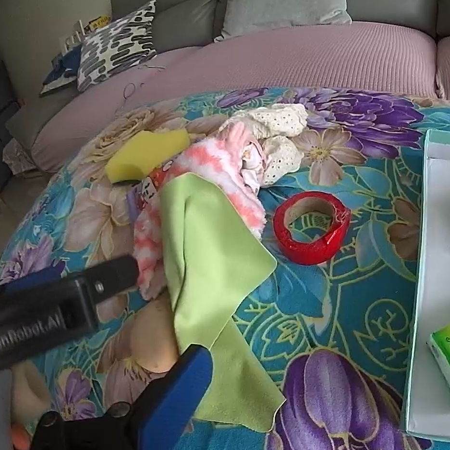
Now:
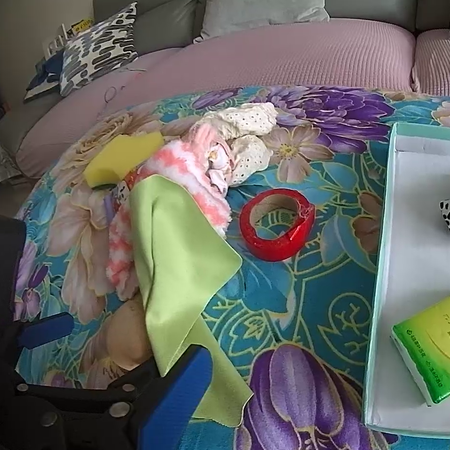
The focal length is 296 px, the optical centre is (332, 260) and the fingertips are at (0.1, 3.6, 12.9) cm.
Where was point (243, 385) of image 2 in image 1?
[275, 390]
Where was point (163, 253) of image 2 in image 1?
[194, 253]
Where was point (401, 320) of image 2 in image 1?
[439, 327]
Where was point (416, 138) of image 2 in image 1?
[448, 145]
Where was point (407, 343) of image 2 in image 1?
[446, 350]
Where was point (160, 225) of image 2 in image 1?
[192, 224]
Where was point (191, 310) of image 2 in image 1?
[222, 313]
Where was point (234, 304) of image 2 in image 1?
[267, 308]
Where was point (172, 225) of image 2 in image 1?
[205, 225]
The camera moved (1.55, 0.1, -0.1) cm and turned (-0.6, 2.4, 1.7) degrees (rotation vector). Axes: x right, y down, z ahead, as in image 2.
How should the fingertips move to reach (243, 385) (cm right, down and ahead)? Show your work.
In image 1: (275, 390)
Lens distortion: too large to triangulate
Depth by eye ≈ 14.9 cm
Right of the camera ≈ -4.9 cm
Down from the camera ≈ 7.0 cm
From the fingertips = (right, down, depth) - fingertips = (-4.9, 7.0, 14.9) - (0.1, 3.6, 12.9) = (-5.0, 3.4, 2.0) cm
Between the fingers? no
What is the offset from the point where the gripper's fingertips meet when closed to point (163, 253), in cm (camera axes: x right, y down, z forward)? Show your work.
In image 1: (194, 253)
Lens distortion: too large to triangulate
Depth by eye ≈ 15.8 cm
Right of the camera ≈ -10.2 cm
Down from the camera ≈ -0.4 cm
From the fingertips = (right, down, depth) - fingertips = (-10.2, -0.4, 15.8) - (0.1, 3.6, 12.9) = (-10.3, -4.0, 2.9) cm
Between the fingers? no
